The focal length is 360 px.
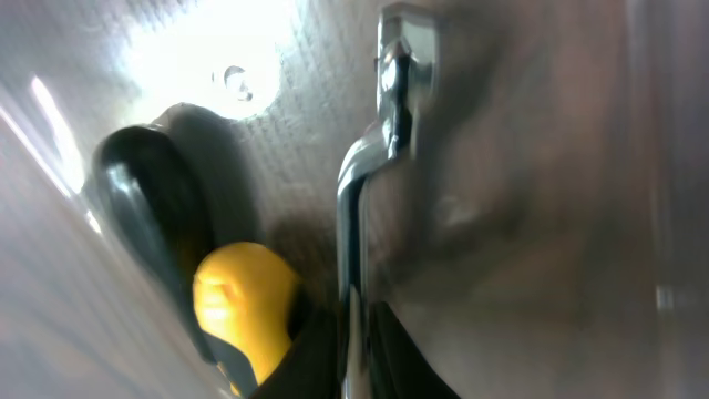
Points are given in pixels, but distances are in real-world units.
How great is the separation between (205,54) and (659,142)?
0.10 metres

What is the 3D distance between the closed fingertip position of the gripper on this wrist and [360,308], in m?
0.006

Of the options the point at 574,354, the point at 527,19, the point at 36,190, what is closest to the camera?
the point at 527,19

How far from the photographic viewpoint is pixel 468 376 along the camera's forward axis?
4.60 inches

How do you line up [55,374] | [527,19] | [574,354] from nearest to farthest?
[527,19] → [574,354] → [55,374]

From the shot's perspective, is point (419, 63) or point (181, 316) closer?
point (419, 63)

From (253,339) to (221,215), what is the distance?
3.8 centimetres

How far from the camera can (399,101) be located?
0.250 ft

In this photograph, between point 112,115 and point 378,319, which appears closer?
point 378,319

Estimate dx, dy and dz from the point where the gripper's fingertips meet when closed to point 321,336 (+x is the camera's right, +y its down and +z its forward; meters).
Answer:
(-0.006, -0.007, -0.023)

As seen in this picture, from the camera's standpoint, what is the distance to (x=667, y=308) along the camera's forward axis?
8.8cm

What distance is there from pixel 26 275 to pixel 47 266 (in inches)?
0.68

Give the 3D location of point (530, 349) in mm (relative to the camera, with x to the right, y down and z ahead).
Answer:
(52, 45, 105)

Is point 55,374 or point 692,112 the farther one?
point 55,374

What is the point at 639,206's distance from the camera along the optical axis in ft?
0.26

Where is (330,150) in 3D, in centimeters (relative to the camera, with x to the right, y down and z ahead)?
(-0.5, -1.2, 9.1)

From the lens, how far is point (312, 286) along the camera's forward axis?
11.4 centimetres

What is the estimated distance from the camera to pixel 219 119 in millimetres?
95

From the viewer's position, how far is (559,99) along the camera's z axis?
0.07 m

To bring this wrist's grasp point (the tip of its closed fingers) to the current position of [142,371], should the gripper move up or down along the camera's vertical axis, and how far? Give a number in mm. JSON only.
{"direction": "down", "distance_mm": 48}

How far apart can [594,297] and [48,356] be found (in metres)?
0.25

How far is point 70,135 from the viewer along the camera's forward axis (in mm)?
111

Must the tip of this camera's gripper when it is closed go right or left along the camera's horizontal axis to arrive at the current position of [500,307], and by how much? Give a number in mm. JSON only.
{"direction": "right", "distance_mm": 42}

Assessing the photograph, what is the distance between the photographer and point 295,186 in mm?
99

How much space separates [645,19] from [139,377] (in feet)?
0.73

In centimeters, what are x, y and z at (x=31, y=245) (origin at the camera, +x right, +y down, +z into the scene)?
(-12.9, 1.9, 14.3)
